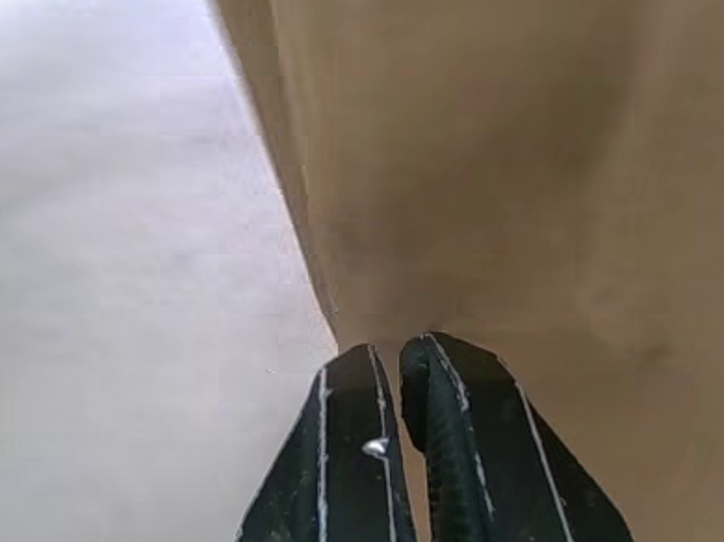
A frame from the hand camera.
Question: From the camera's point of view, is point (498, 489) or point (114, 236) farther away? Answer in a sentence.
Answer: Point (114, 236) is further away.

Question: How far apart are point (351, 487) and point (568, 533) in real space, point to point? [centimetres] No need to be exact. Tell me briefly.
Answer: Around 2 centimetres, point to point.

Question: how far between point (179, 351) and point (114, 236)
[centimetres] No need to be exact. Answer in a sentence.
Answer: I'd say 7 centimetres.

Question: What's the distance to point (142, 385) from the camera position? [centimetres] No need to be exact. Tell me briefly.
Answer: Somewhere near 22 centimetres.

